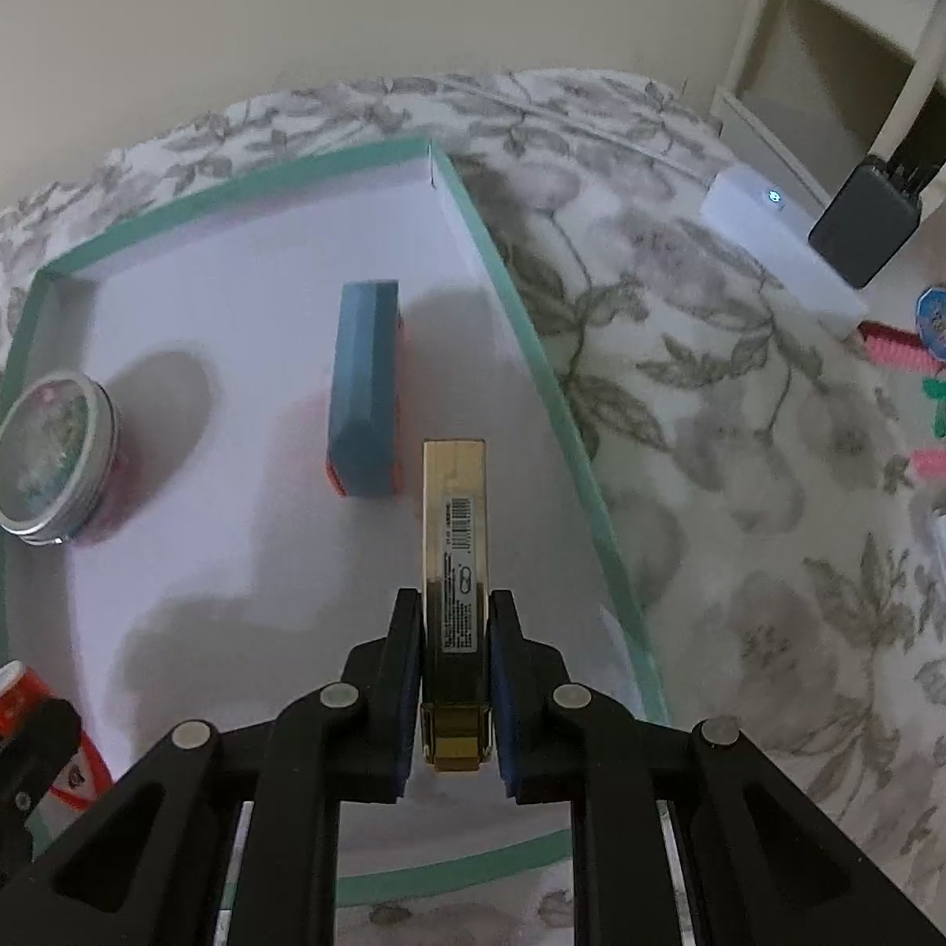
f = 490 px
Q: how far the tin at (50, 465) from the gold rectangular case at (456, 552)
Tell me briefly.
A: Estimated: 15.8 cm.
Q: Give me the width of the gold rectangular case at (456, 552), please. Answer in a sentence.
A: That'd be about 1.4 cm.
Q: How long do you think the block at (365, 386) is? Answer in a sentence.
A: I'd say 7.0 cm.
